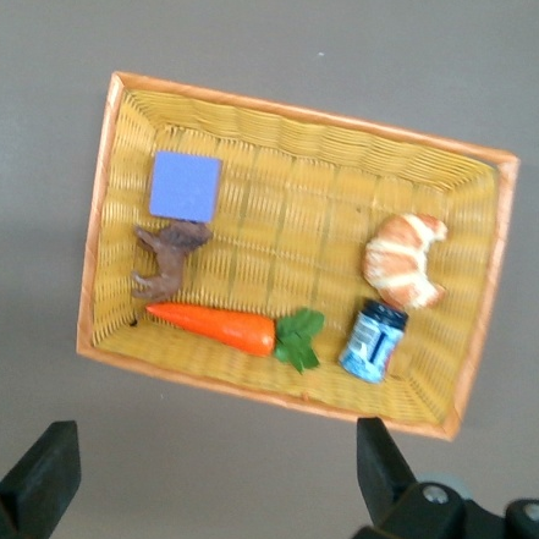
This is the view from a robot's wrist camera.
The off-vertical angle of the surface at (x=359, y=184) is 88 deg.
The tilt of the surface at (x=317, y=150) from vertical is 22 deg.
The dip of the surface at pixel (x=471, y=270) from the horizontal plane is 65 deg.
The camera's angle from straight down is 6 deg.
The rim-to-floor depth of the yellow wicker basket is 6.9 cm.
